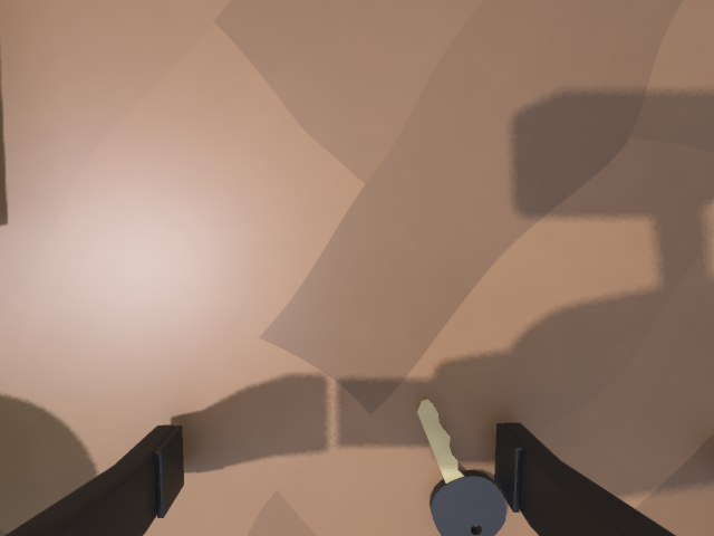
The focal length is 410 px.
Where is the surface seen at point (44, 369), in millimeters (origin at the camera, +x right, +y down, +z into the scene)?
(-105, 34, 139)

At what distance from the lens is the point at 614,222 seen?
5.34 inches

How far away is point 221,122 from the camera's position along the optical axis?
13.0 cm

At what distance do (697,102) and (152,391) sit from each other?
20.2 cm

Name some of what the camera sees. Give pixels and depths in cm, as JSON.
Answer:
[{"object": "key", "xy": [460, 488], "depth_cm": 14.2}]

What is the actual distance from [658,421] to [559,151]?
10.0 cm

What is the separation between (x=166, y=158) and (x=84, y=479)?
0.375ft

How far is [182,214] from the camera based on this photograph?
0.437ft

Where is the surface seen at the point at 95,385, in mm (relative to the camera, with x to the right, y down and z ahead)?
(-88, 40, 140)

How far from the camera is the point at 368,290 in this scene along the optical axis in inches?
5.40

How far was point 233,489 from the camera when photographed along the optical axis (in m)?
0.145

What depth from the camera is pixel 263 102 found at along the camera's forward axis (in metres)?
0.129

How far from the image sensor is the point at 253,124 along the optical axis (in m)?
0.130

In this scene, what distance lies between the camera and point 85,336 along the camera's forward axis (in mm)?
138
